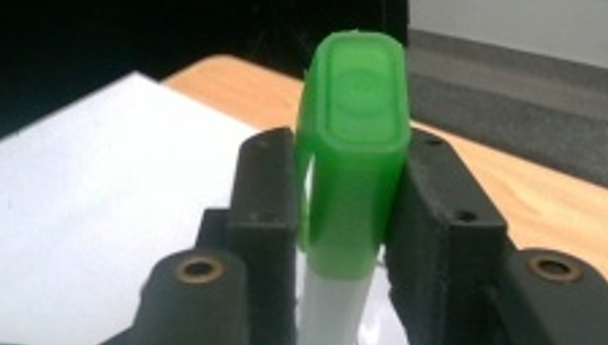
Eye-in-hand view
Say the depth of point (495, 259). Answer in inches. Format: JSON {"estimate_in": 3.0}
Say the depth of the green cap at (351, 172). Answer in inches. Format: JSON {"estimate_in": 3.6}
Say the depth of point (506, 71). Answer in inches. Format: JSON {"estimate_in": 68.3}
